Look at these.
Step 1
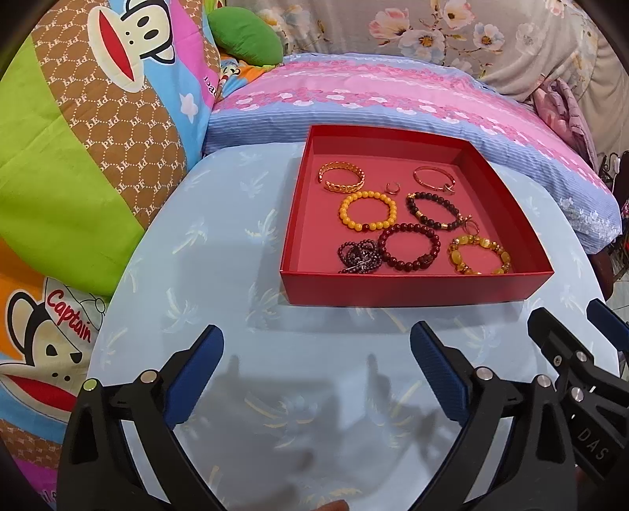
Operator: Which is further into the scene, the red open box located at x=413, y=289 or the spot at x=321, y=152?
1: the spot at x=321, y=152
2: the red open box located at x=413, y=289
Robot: 1
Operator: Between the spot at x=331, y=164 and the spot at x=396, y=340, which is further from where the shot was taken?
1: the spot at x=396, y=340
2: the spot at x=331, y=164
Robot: 2
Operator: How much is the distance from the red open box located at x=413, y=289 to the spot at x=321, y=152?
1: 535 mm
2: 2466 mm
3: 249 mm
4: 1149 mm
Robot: 3
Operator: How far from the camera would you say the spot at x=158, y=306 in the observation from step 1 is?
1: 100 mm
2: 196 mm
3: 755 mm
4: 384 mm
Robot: 2
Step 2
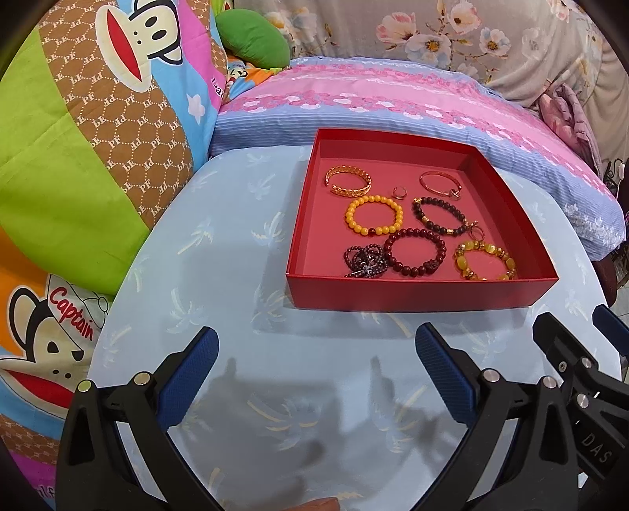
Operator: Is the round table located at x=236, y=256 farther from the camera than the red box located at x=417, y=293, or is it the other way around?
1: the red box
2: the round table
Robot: 2
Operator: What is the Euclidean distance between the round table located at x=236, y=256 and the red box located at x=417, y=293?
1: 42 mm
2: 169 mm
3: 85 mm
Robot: 2
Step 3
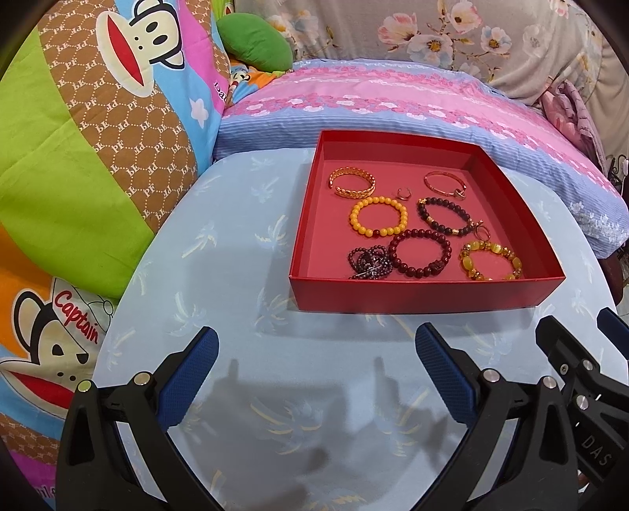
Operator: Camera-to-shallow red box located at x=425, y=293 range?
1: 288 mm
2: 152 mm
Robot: 2
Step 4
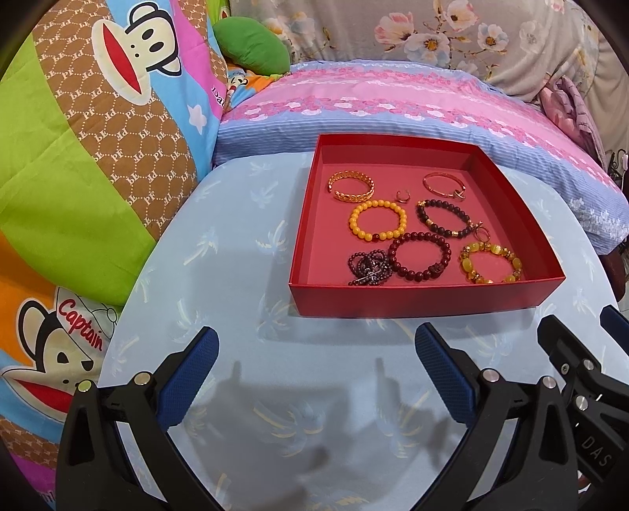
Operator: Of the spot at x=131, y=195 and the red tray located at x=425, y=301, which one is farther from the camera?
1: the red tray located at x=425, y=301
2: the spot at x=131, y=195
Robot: 2
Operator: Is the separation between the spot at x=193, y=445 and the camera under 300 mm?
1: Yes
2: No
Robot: 1
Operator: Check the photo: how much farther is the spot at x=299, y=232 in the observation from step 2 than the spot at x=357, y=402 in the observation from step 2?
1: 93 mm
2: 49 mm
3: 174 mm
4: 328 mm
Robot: 2
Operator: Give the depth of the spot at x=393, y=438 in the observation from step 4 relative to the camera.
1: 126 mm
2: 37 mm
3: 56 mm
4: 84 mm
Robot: 1
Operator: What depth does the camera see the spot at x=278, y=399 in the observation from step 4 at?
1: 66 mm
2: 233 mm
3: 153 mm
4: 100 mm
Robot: 3
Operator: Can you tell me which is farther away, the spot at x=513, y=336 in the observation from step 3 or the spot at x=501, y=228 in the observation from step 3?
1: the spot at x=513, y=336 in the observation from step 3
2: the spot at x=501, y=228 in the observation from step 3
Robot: 2
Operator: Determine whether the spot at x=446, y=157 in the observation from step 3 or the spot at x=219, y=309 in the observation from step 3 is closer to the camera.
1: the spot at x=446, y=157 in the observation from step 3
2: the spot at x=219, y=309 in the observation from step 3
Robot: 2
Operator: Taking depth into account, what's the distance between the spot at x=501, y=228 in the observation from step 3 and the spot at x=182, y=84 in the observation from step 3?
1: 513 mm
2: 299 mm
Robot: 1
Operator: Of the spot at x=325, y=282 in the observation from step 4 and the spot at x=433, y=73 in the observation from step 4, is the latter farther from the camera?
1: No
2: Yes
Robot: 2
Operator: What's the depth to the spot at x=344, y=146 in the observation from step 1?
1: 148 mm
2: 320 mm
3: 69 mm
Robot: 2
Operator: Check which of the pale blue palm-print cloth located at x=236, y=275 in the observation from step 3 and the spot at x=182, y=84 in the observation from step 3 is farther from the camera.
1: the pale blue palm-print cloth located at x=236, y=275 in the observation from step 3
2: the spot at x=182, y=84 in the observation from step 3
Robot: 2
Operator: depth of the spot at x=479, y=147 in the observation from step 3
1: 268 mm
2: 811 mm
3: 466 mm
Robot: 1
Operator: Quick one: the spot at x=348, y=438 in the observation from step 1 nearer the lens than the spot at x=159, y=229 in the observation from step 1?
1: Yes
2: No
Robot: 1
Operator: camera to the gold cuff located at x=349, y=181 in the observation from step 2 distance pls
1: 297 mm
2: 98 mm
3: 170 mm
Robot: 1
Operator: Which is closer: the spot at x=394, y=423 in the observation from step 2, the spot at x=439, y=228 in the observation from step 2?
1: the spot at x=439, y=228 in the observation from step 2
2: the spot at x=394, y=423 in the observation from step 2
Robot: 2
